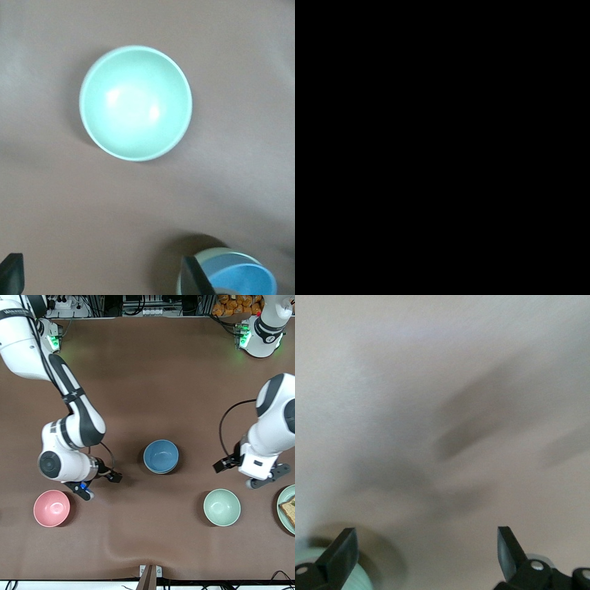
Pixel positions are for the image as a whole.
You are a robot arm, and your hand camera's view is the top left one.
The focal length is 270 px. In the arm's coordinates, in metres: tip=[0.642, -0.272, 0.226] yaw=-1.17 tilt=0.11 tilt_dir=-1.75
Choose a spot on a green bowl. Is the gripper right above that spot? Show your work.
Green bowl: at (218, 253)
Where the gripper would land: (97, 188)
Error right in the picture ≈ 0.165 m
Error up in the picture ≈ -0.090 m
Picture right, in the arm's axes = (cos(yaw), sin(yaw)) = (cos(-1.17), sin(-1.17)) = (0.390, -0.921)
Picture up, in the arm's axes = (-sin(yaw), cos(yaw)) = (0.921, 0.390)
Move = error right × picture right + error up × picture up = 0.165 × (0.390, -0.921) + (-0.090) × (0.921, 0.390) = (-0.019, -0.187) m
Target = tip + move = (0.642, -0.272) + (-0.019, -0.187) = (0.623, -0.459) m
Length of the move = √((-0.019)² + (-0.187)²) = 0.188 m
Lined up (within 0.02 m)? 0.188 ≥ 0.02, so no
